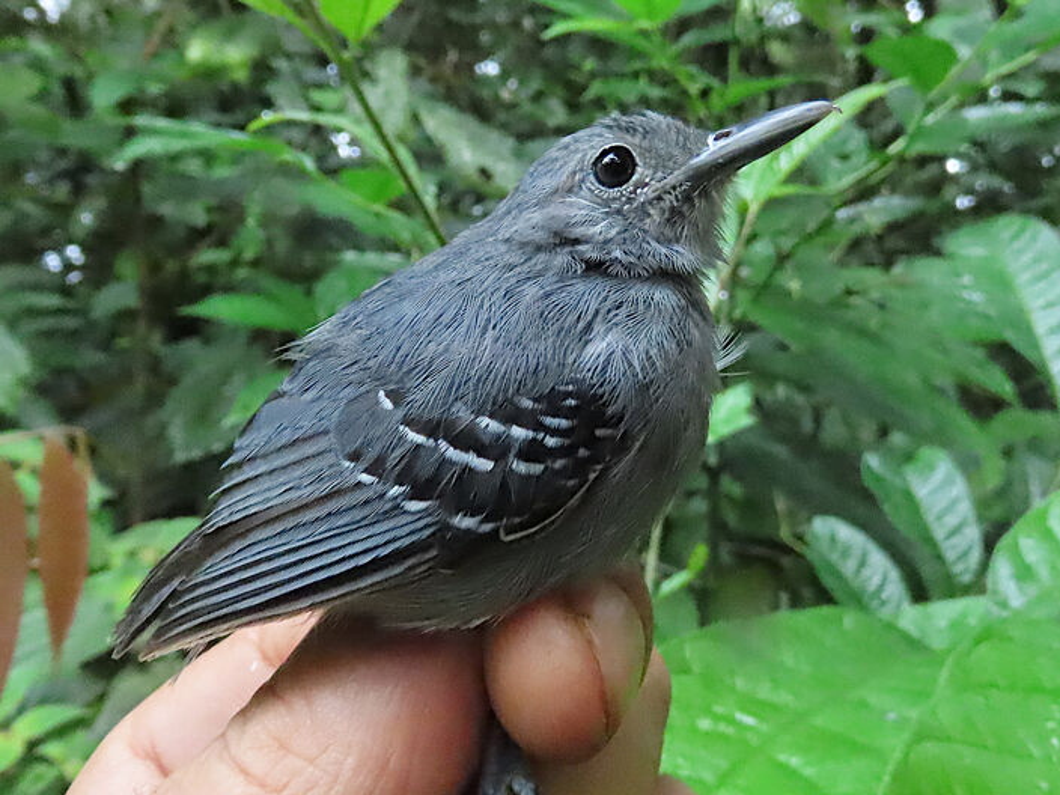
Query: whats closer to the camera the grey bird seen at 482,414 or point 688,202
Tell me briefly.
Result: The closer one is the grey bird seen at 482,414.
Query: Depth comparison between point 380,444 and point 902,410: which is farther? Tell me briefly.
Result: That would be point 902,410.
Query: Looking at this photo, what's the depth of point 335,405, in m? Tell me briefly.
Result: Estimated at 0.132 m.
